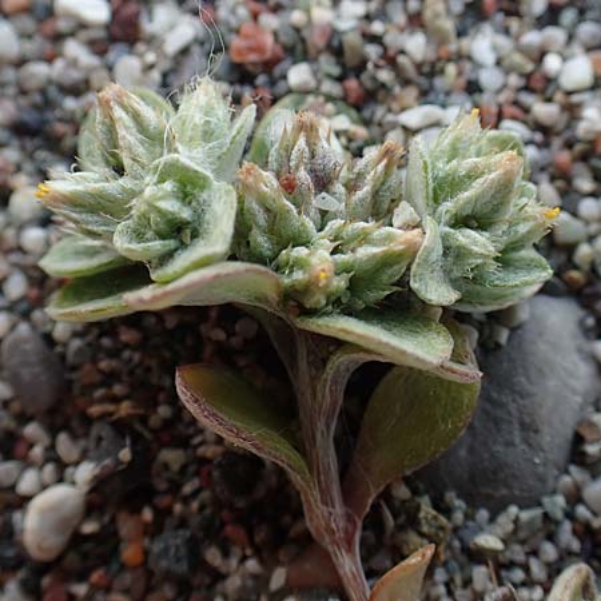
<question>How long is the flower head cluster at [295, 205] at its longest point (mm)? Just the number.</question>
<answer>24</answer>
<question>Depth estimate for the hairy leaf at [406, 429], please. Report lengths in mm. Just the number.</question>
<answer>75</answer>
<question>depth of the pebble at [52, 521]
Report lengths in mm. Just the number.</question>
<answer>80</answer>
